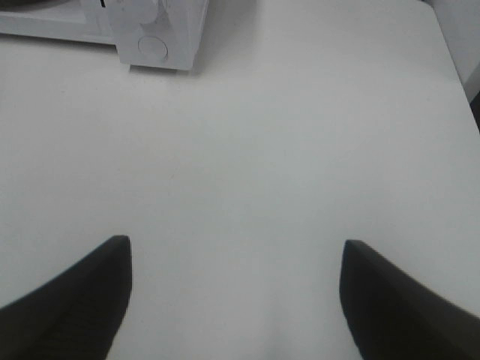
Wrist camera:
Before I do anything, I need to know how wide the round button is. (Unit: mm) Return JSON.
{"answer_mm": 30}
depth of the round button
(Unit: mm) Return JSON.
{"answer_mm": 408}
